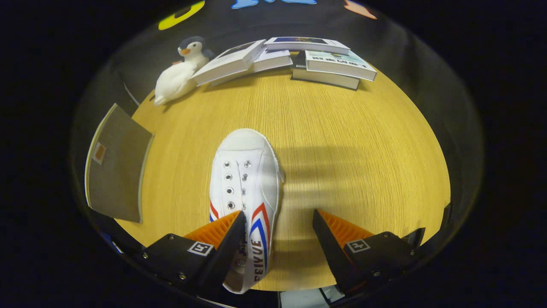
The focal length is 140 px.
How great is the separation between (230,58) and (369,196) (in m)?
0.438

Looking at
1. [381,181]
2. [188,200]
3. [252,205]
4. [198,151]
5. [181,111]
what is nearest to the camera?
[252,205]

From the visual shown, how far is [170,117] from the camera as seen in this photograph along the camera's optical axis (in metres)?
0.309

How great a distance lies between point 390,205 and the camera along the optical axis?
15.9cm

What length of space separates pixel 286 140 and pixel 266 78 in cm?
21.4

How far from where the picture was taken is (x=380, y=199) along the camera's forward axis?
0.547ft

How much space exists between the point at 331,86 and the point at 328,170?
0.727 feet

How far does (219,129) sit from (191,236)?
0.742 ft

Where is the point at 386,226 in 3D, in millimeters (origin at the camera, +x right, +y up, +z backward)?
(172, -121, -147)

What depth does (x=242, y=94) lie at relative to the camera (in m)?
0.284

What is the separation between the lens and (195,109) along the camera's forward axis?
294 millimetres

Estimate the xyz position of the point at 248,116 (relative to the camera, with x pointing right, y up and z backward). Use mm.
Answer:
(-57, 96, -255)

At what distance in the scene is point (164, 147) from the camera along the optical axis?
267 mm

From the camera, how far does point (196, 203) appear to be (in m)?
0.200

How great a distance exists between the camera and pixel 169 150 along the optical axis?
25.8 cm

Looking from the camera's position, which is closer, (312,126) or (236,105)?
(312,126)

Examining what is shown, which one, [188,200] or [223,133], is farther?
[223,133]

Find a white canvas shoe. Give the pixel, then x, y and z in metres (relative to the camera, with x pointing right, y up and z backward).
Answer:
(245, 188), at (-0.035, -0.036, -0.148)
